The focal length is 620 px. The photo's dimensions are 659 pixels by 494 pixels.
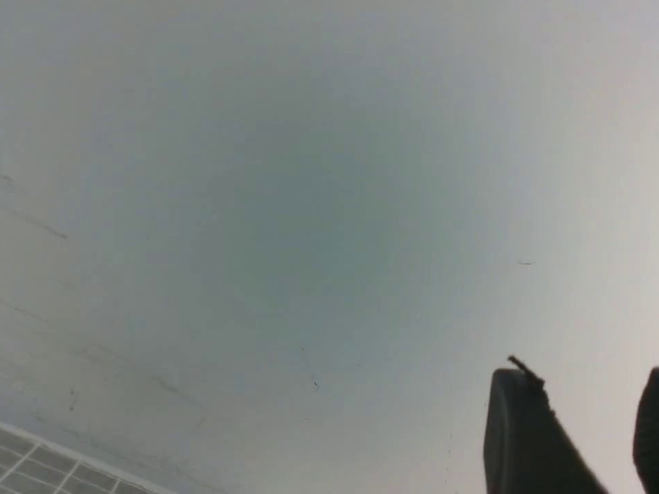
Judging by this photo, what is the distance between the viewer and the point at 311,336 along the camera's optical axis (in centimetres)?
71.0

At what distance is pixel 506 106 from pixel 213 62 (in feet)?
0.964

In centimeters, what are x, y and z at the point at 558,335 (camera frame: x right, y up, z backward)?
(26.3, -10.2, -70.5)

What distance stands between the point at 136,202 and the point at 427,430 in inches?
16.97

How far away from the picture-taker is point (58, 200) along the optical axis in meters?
0.652

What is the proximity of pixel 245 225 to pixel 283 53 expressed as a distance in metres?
0.183

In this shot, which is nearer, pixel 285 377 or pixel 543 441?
pixel 543 441

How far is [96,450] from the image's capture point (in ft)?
2.414

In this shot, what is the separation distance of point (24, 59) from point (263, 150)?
240 millimetres

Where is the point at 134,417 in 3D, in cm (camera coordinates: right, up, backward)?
(-22.6, -19.9, -72.9)

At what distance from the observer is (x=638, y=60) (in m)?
0.614

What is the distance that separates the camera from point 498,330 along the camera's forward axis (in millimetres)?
708

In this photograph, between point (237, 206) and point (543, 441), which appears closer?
point (543, 441)

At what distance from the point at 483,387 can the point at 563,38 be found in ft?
1.301

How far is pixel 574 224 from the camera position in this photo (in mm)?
664

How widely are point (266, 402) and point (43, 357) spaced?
0.829ft

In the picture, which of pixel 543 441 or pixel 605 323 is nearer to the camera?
pixel 543 441

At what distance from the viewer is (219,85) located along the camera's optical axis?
61.5cm

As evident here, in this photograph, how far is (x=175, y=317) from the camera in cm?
69.7

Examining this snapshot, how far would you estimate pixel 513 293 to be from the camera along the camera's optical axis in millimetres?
691

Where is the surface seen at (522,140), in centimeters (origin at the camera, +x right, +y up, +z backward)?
(19.9, 10.9, -63.5)
